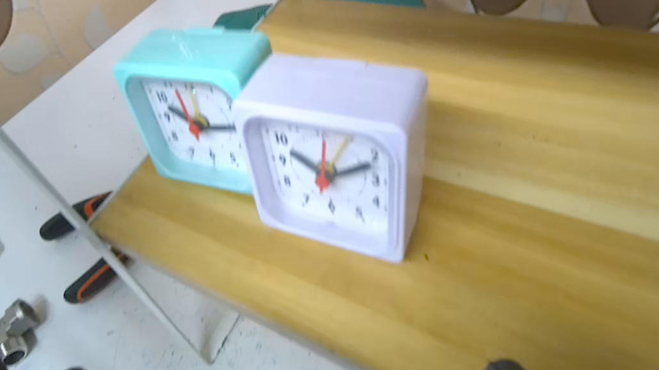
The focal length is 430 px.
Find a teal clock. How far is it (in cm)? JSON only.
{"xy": [183, 74], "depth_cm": 16.5}
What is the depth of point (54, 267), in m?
0.401
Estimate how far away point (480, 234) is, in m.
0.164
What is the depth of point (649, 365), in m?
0.127
